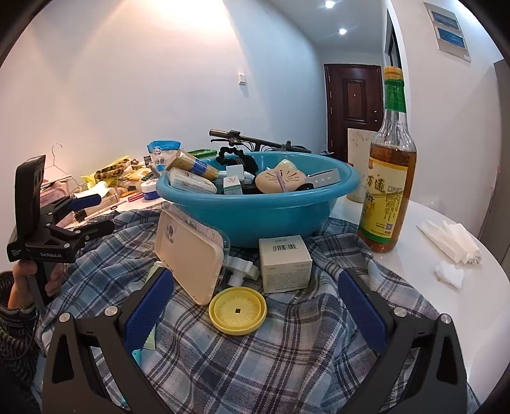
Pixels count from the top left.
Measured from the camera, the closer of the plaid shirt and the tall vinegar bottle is the plaid shirt.
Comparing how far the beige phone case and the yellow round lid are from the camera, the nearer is the yellow round lid.
